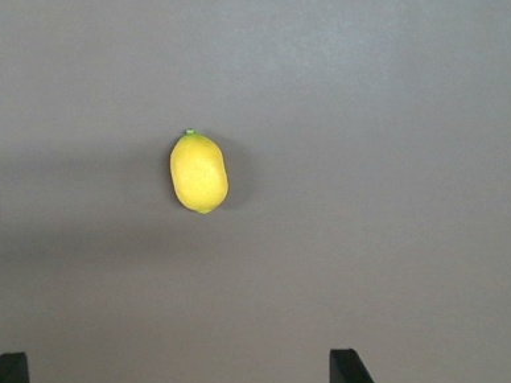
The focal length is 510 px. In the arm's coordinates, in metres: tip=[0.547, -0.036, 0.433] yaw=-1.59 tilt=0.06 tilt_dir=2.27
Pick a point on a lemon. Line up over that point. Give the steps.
Lemon: pixel (198, 169)
Going straight down, the gripper lands at: (216, 172)
Error right in the image ≈ -0.018 m
Error up in the image ≈ 0.004 m
Image right, in the arm's axes = (cos(yaw), sin(yaw)) = (cos(-1.59), sin(-1.59)) = (-0.019, -1.000)
Image up, in the arm's axes = (-sin(yaw), cos(yaw)) = (1.000, -0.019)
Move = error right × image right + error up × image up = -0.018 × (-0.019, -1.000) + 0.004 × (1.000, -0.019) = (0.004, 0.018) m
New position = tip + move = (0.547, -0.036) + (0.004, 0.018) = (0.551, -0.018) m
Distance to move = √(0.004² + 0.018²) = 0.018 m
Lined up before moving (within 0.02 m)? 0.018 < 0.02, so yes
